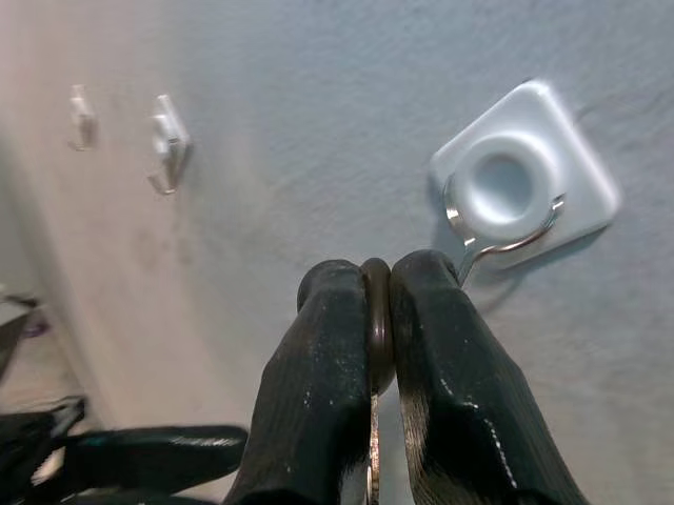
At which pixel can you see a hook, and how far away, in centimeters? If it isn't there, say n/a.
[523, 189], 11.2 centimeters
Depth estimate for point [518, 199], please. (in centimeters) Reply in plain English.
Maybe 11.3 centimeters.
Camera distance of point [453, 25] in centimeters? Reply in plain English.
It's 11.4 centimeters away.
